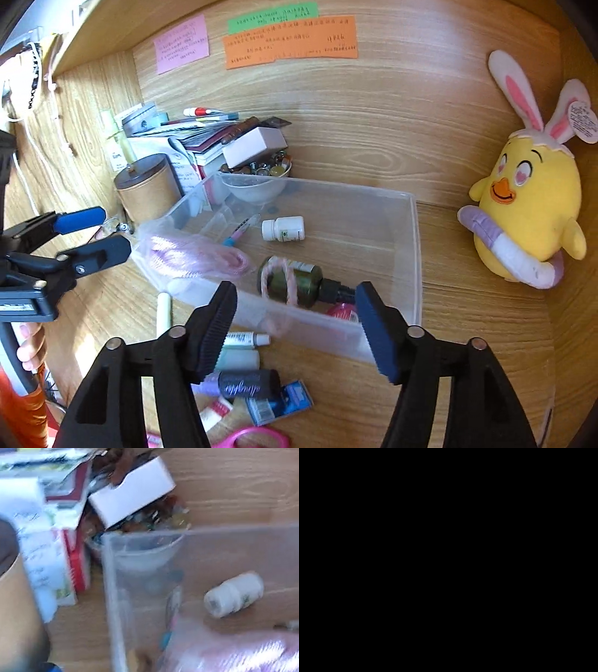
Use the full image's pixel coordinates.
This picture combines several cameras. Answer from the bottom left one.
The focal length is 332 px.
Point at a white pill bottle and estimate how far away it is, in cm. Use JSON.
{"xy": [234, 596], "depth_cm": 28.7}
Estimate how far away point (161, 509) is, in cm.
32.6
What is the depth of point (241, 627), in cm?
29.5
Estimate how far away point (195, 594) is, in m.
0.321
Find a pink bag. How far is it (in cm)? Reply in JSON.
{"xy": [229, 667], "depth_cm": 14.3}
